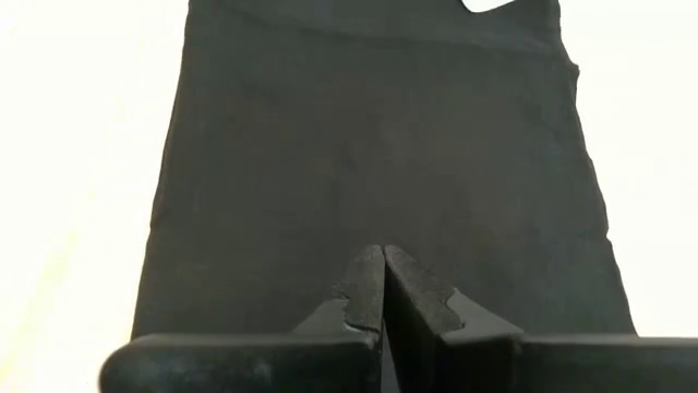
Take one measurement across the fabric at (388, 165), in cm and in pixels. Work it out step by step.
Real span ≈ 22.8 cm
Edges: (161, 168), (592, 164)
Apparent span = √((592 - 161)² + (168 - 164)²) = 431 px
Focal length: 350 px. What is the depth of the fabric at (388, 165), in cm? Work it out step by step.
Depth = focal length × real span / apparent span = 350 × 22.8 / 431 = 18.5 cm
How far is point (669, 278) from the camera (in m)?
0.188
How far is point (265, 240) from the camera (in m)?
0.159
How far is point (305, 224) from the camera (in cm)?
16.5
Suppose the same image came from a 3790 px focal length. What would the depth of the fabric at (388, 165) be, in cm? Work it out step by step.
Depth = focal length × real span / apparent span = 3790 × 22.8 / 431 = 200.5 cm
